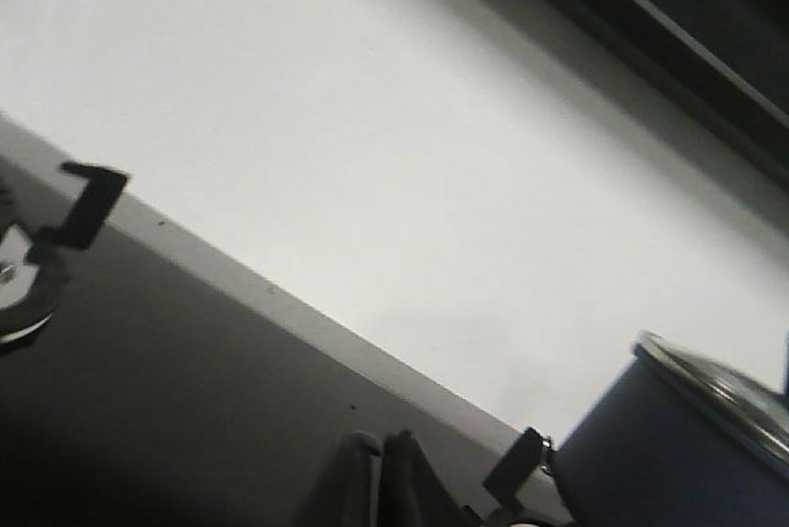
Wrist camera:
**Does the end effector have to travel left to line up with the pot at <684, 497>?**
no

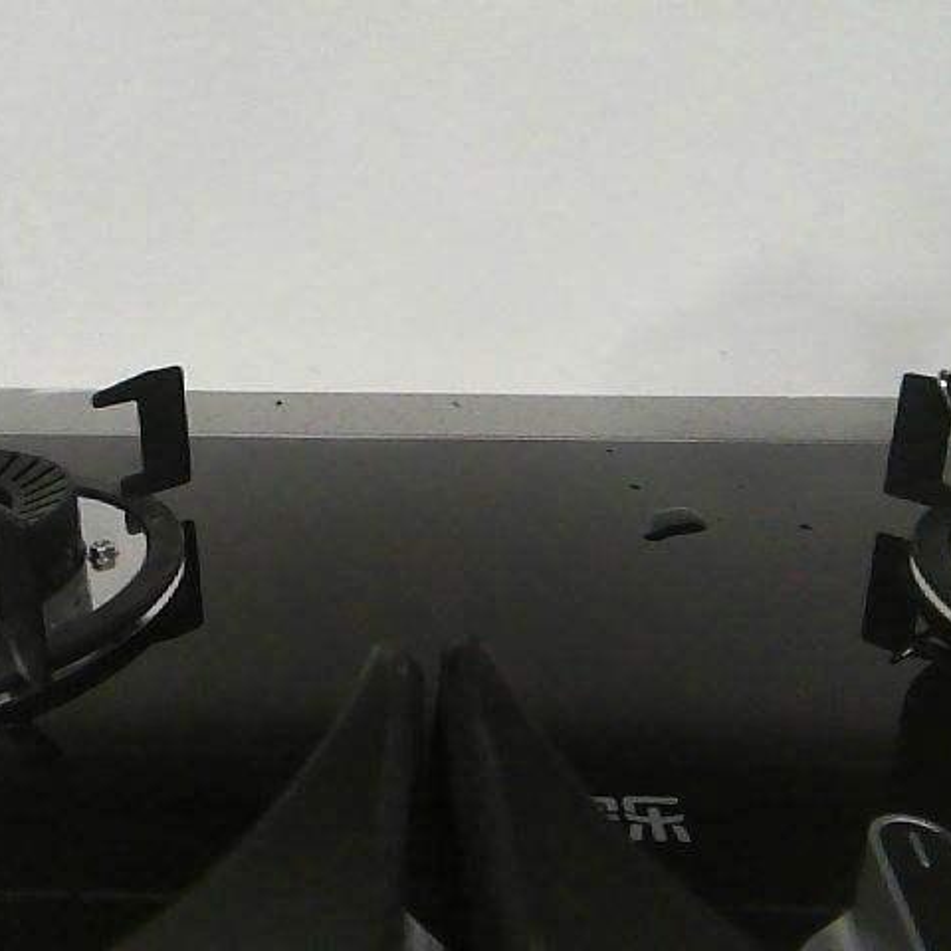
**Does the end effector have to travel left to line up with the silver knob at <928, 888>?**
no

